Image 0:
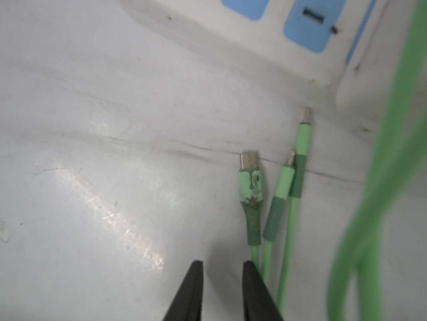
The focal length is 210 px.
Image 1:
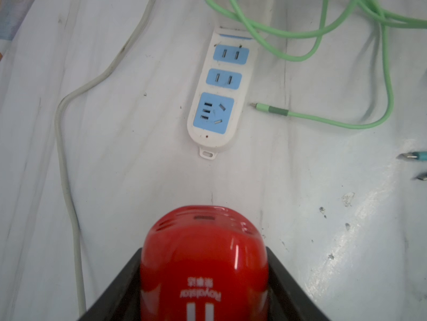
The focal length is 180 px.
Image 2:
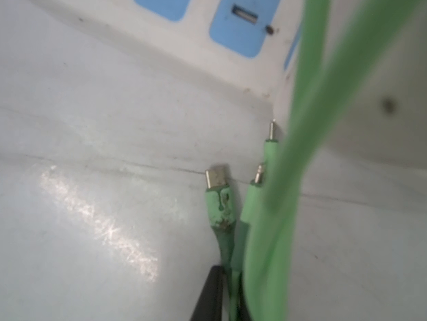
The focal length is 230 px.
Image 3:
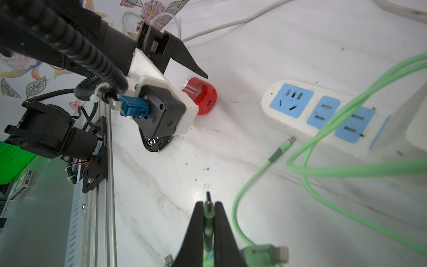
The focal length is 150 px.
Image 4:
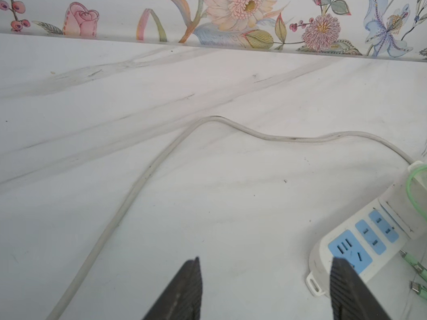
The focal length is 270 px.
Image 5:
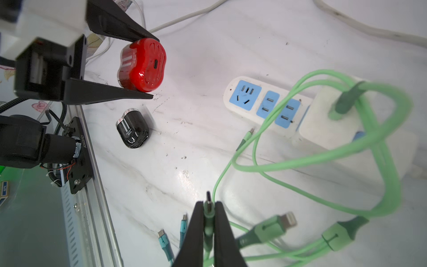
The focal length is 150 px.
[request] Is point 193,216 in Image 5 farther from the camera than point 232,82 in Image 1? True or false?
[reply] False
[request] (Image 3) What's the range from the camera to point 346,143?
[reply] 12.8 cm
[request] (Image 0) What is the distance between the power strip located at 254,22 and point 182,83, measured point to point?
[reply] 4.2 cm
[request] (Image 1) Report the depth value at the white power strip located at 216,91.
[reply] 17.3 cm
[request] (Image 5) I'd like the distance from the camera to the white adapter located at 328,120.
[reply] 10.8 cm
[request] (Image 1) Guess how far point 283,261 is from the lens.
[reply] 17.7 cm
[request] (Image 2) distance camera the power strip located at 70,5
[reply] 6.9 cm
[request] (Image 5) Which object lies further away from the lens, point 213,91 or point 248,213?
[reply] Point 213,91
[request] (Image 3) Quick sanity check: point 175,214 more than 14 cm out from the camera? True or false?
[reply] True
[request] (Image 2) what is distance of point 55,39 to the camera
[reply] 9.5 cm
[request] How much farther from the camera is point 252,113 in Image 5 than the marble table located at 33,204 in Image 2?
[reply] 8.9 cm
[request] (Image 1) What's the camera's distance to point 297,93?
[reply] 18.7 cm
